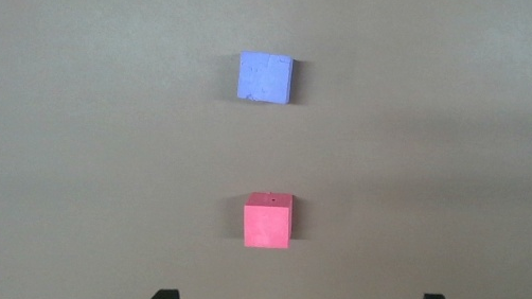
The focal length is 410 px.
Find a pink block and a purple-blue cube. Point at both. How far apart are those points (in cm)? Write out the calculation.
Pink block: at (266, 209), depth ~ 54.6 cm
Purple-blue cube: at (264, 72), depth ~ 51.0 cm
Difference across the image ~ 17.4 cm
Depth difference = 54.6 - 51.0 = 3.6 cm
Total distance = sqrt(difference across the image**2 + depth difference**2) = sqrt(17.4**2 + 3.6**2) = 17.8 cm
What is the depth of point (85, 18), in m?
0.546
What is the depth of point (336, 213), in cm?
61.0
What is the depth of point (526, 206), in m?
0.613
